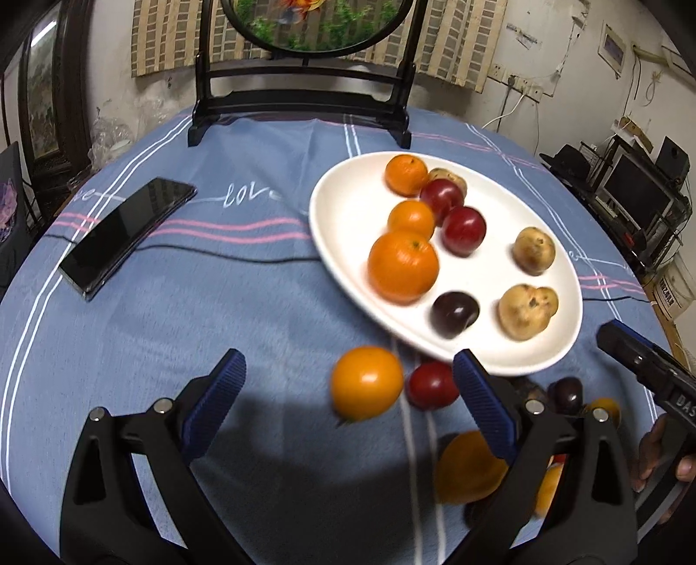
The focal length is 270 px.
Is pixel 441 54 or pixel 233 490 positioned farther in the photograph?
pixel 441 54

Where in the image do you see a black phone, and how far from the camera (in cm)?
[126,233], 17.4 cm

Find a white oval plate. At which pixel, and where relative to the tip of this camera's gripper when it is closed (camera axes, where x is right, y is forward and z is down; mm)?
(348, 204), offset (1, 96, -96)

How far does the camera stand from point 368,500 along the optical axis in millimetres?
97

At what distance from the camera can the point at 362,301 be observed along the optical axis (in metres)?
0.14

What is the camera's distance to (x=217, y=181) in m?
0.25

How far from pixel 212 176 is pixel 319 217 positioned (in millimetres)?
162

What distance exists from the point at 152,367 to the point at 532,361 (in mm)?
231

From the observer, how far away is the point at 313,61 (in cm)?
74.6

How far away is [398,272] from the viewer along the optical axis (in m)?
0.15

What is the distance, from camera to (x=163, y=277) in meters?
0.16

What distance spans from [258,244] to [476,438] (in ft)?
0.62

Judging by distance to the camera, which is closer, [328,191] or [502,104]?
[328,191]

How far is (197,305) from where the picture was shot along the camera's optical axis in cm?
15.2

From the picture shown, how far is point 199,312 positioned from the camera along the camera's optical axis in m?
0.15

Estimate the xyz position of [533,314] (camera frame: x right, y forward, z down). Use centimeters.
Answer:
(12.6, 14.9, 2.7)

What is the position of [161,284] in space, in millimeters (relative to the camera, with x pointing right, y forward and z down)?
(-132, 156, 7)

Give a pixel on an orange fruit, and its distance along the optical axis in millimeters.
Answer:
(366, 383), 113 millimeters

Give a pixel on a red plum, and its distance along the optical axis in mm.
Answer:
(431, 385), 122 mm
